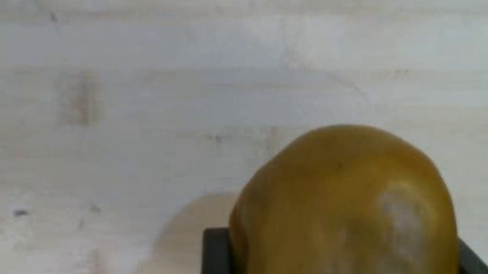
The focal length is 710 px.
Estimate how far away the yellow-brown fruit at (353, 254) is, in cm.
15.5
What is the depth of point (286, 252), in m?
0.154
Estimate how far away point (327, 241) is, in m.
0.150
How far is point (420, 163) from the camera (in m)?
0.160
